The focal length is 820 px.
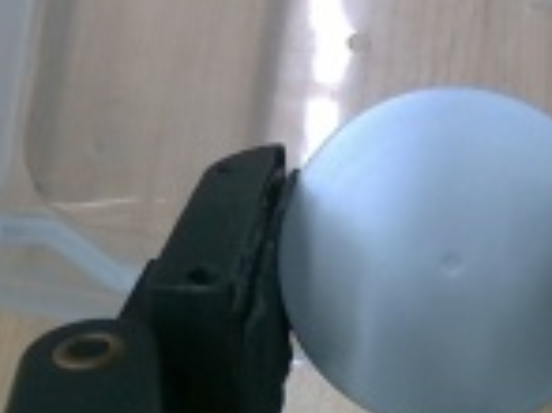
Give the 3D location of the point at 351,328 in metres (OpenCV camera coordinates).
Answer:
(0.008, 0.012, 0.081)

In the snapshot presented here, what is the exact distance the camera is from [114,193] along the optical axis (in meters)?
0.276

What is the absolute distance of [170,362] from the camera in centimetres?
7.5

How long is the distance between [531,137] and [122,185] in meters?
0.210

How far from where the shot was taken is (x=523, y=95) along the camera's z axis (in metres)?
0.246

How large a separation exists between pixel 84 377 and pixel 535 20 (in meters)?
0.214

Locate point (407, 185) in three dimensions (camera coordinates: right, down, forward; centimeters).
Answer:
(1.3, -0.2, 8.0)

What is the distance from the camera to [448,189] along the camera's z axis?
0.079 meters

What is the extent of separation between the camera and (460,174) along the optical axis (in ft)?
0.260

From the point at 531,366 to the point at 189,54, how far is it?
0.207 metres

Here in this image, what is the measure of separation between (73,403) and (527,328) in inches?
1.68

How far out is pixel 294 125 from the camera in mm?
262

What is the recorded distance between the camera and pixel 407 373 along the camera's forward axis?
8.1 centimetres

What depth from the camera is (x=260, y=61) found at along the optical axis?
0.864 ft

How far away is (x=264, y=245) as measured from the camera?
85 millimetres

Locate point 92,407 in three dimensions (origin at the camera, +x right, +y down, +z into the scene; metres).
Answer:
(-0.014, 0.015, 0.064)

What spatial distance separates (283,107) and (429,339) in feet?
0.620
